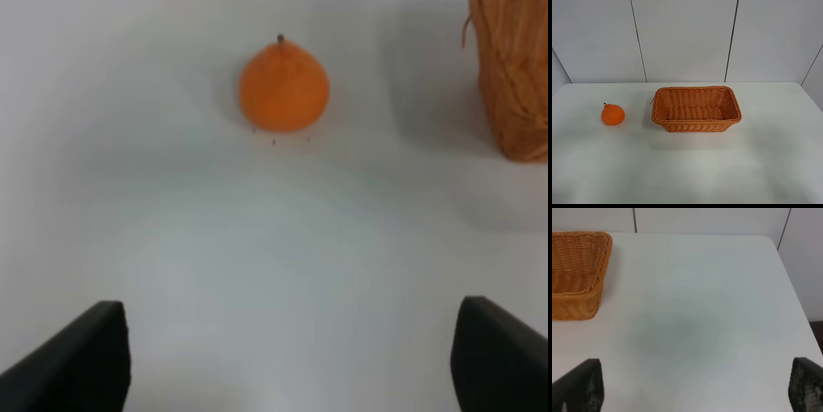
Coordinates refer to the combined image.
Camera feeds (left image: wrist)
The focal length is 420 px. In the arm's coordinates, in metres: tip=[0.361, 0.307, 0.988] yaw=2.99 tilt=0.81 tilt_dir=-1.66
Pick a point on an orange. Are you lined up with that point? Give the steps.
Orange: at (284, 85)
Spot straight below the gripper: (290, 370)
Error right in the picture ≈ -0.004 m
Error up in the picture ≈ 0.229 m
Picture right, in the arm's axes = (cos(yaw), sin(yaw)) = (cos(2.99), sin(2.99)) = (-0.989, 0.151)
Picture up, in the arm's axes = (-sin(yaw), cos(yaw)) = (-0.151, -0.989)
Move = error right × picture right + error up × picture up = -0.004 × (-0.989, 0.151) + 0.229 × (-0.151, -0.989) = (-0.031, -0.227) m
Target = tip + move = (0.361, 0.307) + (-0.031, -0.227) = (0.330, 0.080) m
Distance to move = √((-0.031)² + (-0.227)²) = 0.229 m
Lined up (within 0.02 m)? 0.229 ≥ 0.02, so no
